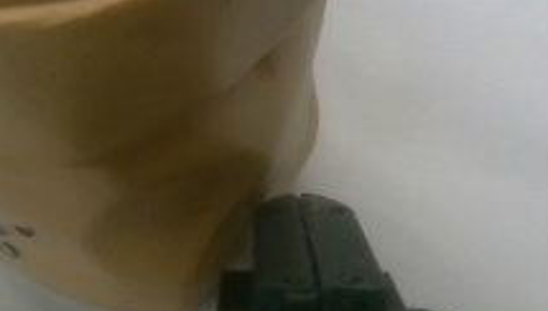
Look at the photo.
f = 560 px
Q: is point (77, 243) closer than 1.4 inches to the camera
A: no
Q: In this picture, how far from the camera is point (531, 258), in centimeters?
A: 12 centimeters
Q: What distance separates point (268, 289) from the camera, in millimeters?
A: 67 millimeters
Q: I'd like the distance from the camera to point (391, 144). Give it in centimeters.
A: 13 centimeters
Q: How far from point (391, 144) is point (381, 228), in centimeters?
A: 2 centimeters
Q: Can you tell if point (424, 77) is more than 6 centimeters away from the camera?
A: yes
